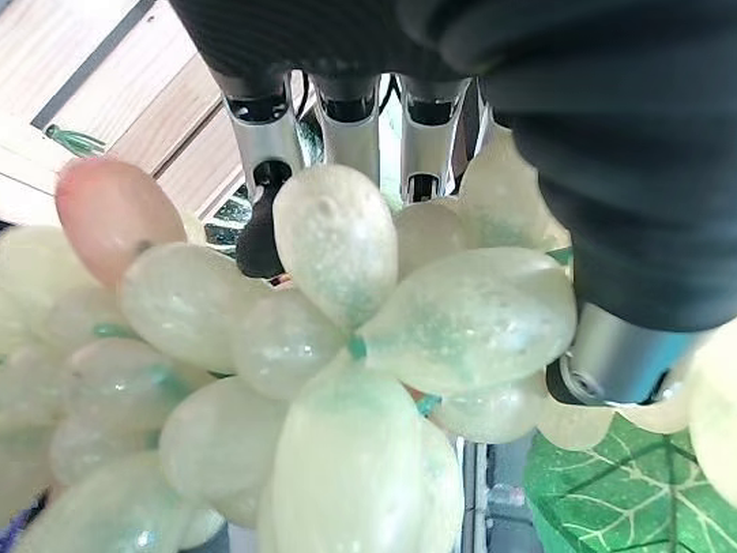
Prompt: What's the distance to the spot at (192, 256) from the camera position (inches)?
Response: 3.9 in

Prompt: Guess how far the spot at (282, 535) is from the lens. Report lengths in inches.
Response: 2.9 in

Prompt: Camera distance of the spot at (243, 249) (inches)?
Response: 4.1 in

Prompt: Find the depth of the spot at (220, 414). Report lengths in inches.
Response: 3.5 in

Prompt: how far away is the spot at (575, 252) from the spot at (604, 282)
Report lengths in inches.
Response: 0.3 in

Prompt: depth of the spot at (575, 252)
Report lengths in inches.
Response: 2.8 in

